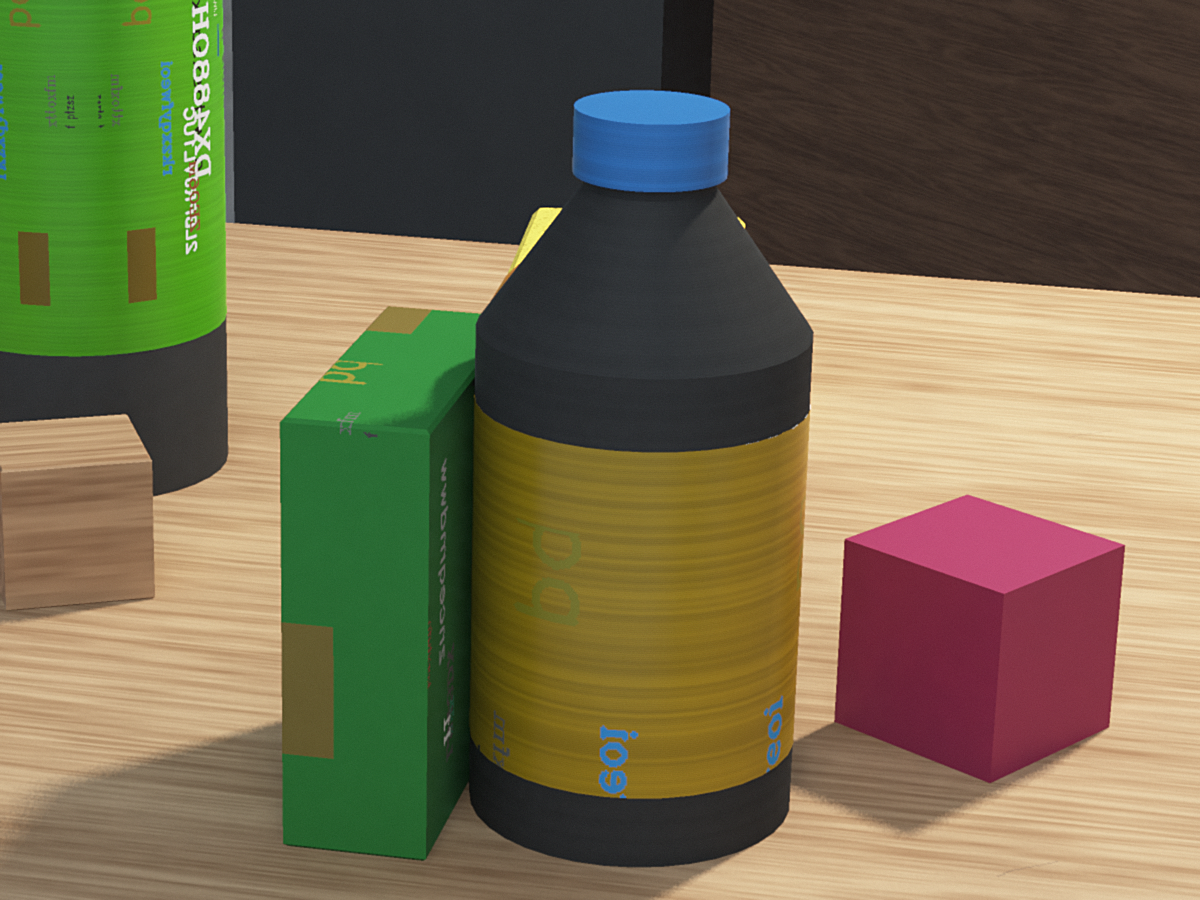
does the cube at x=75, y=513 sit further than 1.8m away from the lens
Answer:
no
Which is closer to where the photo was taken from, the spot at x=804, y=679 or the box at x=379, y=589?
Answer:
The box at x=379, y=589, by the look of it.
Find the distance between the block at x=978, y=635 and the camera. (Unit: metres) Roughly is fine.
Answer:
Estimated at 0.64m.
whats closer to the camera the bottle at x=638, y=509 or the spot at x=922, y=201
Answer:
That's the bottle at x=638, y=509.
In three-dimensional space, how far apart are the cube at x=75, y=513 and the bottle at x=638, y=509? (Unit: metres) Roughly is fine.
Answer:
My estimate is 0.19m.
